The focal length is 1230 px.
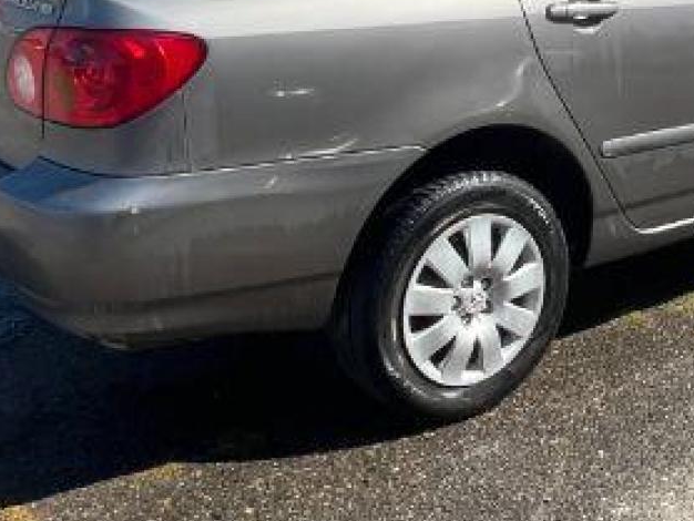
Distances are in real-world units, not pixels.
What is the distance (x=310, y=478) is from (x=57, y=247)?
0.88 meters

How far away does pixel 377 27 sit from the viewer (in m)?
2.96

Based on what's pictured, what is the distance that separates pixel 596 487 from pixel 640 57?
3.92 feet

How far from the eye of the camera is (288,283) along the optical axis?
9.90ft

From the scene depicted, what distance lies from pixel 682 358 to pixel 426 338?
3.18ft

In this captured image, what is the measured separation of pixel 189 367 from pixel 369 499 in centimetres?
94

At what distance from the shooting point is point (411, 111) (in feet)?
9.93

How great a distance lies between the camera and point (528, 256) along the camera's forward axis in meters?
3.37

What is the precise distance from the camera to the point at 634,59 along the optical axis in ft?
11.1

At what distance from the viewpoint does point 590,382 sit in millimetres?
3631

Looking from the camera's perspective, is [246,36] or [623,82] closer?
[246,36]

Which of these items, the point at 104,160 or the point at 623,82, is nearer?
the point at 104,160

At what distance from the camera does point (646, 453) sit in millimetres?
3236

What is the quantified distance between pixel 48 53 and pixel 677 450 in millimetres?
1872

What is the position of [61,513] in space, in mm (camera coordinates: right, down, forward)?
(-671, 599, 3093)

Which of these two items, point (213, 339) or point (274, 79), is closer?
point (274, 79)

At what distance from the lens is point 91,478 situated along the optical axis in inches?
128

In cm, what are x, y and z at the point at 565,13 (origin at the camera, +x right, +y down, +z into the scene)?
(58, -66, 323)

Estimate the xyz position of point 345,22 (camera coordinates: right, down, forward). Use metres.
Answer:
(0.00, -0.57, 2.92)

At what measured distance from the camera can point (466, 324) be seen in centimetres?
330

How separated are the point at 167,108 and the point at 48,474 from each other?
3.49 ft
